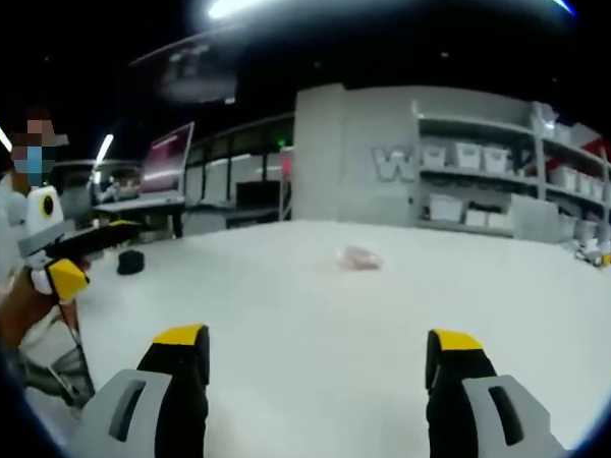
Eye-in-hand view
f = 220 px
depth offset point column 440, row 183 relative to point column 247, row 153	-140.7 centimetres
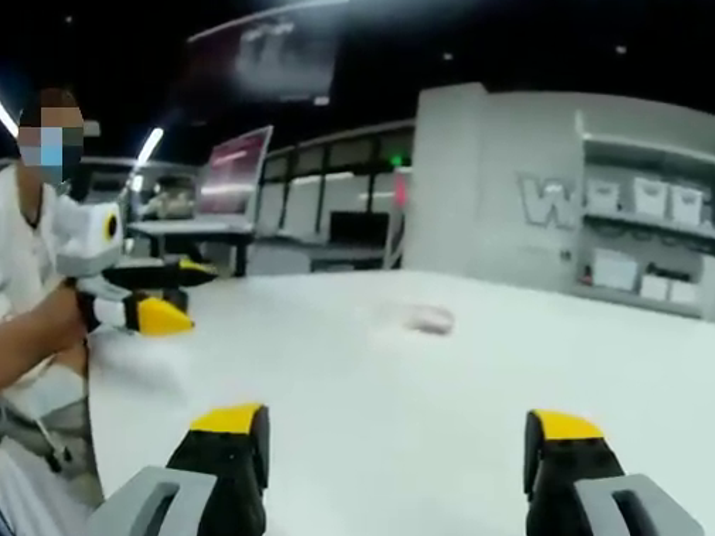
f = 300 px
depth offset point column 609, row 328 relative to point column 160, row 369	18.4 centimetres
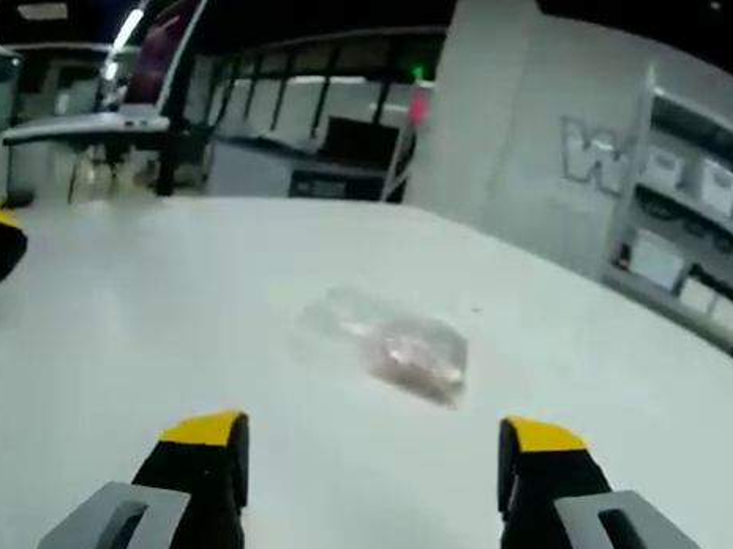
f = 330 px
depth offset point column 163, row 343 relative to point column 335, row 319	-8.0 centimetres
